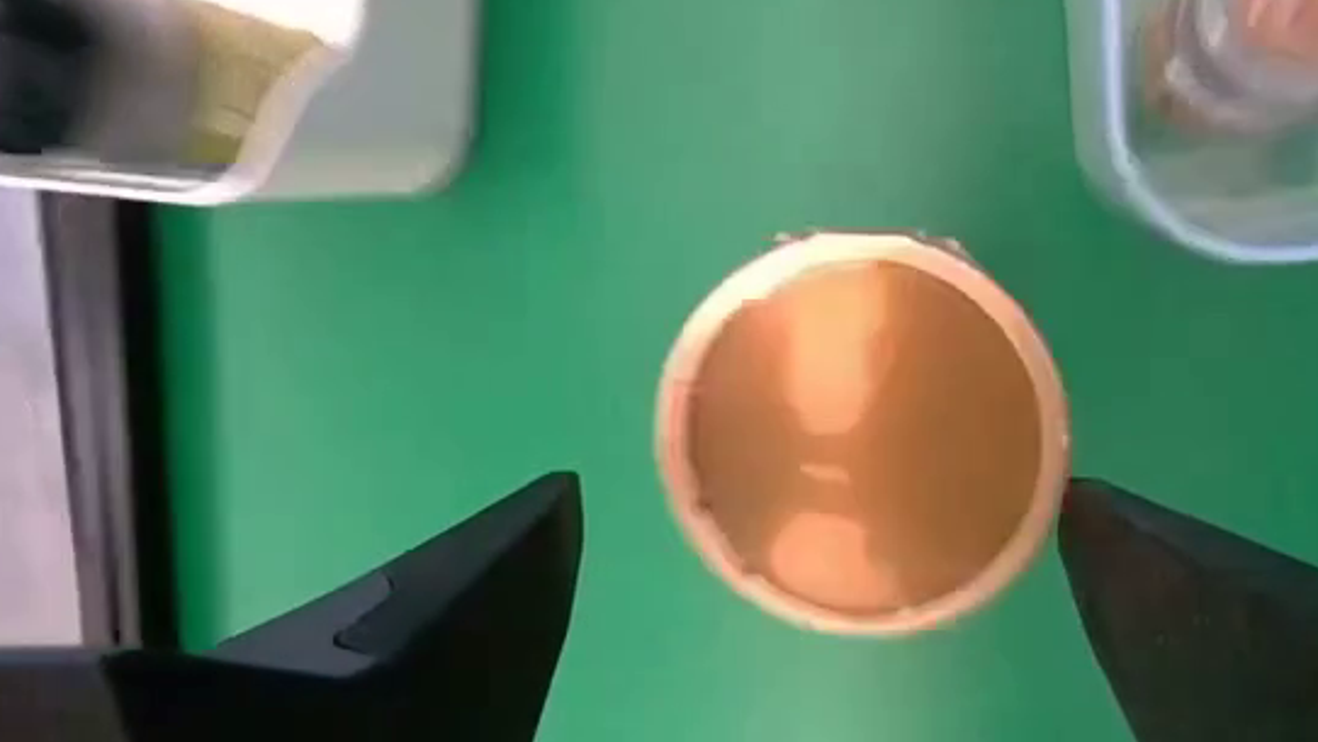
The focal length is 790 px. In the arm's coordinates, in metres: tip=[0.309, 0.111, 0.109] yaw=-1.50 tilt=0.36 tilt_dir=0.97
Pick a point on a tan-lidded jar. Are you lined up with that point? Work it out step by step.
Tan-lidded jar: pixel (864, 405)
Going straight down, the gripper lands at: (813, 497)
Gap right in the picture ≈ 0.007 m
Gap up in the picture ≈ 0.014 m
Picture right, in the arm's axes = (cos(yaw), sin(yaw)) = (cos(-1.50), sin(-1.50)) = (0.071, -0.997)
Picture up, in the arm's axes = (-sin(yaw), cos(yaw)) = (0.997, 0.071)
Move = gap right × picture right + gap up × picture up = 0.007 × (0.071, -0.997) + 0.014 × (0.997, 0.071) = (0.014, -0.006) m
Goal = tip + move = (0.309, 0.111) + (0.014, -0.006) = (0.323, 0.105) m
Length of the move = √(0.014² + (-0.006)²) = 0.015 m
Lined up (within 0.02 m)? 0.015 < 0.02, so yes
